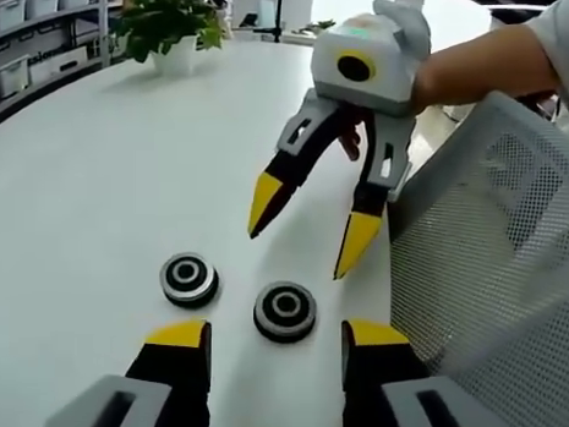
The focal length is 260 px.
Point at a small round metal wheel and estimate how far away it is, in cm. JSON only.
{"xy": [285, 307], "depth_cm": 16.5}
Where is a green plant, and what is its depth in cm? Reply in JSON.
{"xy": [154, 23], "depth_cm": 52.2}
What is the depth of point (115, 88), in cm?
60.3
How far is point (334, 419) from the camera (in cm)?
12.1
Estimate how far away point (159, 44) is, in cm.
57.7
